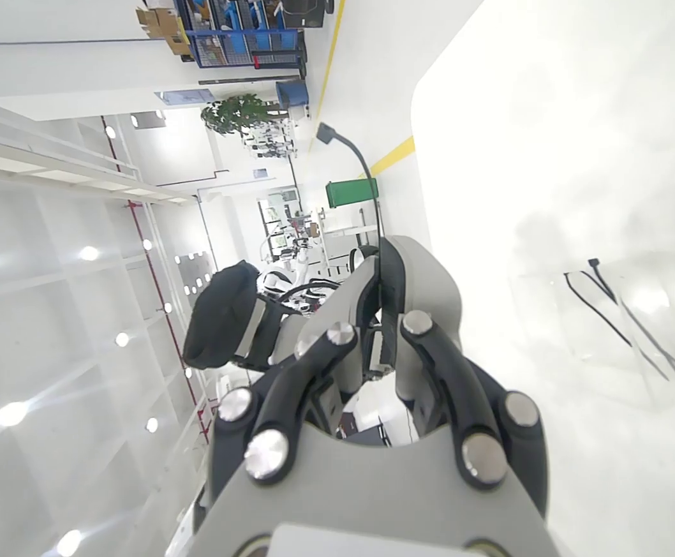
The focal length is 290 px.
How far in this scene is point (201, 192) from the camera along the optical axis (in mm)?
6784

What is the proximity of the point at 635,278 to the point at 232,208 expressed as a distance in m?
7.333

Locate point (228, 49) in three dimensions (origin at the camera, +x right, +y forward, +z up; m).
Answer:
(-1.563, 4.163, 3.377)

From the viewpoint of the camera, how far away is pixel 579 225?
7.74 inches

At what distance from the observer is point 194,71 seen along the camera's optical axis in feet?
14.393

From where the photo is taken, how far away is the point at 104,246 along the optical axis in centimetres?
582.6

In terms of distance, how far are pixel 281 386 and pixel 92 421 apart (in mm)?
6138

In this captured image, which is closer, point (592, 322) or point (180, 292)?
point (592, 322)

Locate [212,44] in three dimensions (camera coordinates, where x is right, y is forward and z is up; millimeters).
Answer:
(-1737, 4081, 3352)

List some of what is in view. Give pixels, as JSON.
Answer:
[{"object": "zip tie", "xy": [365, 169]}]

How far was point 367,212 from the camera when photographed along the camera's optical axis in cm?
313.6

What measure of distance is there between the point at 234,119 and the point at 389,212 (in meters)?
4.066

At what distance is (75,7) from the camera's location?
13.174ft

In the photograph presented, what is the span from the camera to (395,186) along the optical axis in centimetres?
222.5

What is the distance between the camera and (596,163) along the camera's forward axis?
172 millimetres

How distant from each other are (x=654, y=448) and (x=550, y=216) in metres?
0.187

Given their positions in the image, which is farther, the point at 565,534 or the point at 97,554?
the point at 97,554

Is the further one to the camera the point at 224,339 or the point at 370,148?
the point at 370,148
